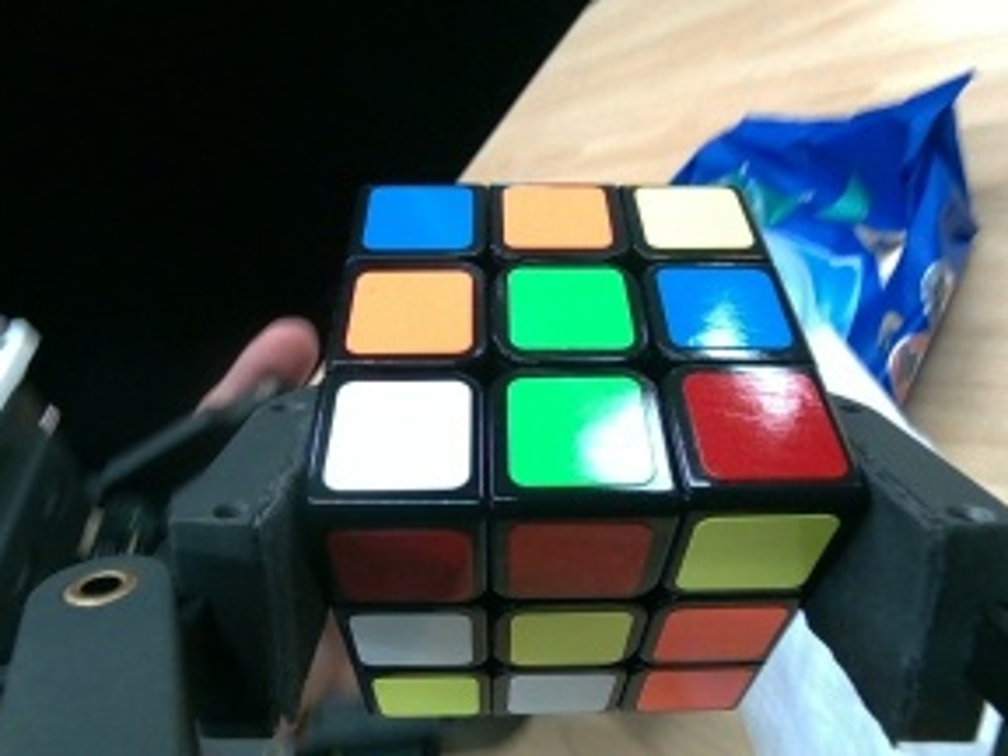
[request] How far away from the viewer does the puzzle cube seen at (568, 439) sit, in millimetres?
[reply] Maybe 80 mm.
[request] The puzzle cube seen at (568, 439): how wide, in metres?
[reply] Just about 0.055 m.
